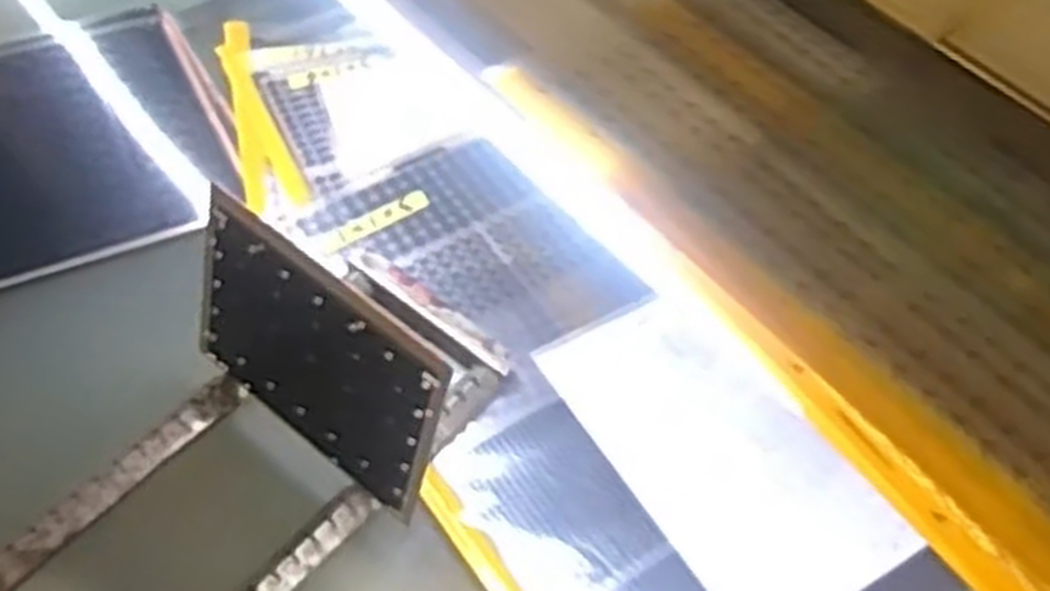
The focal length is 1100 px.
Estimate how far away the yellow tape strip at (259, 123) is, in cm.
114.0
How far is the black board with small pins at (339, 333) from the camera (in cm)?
82.6
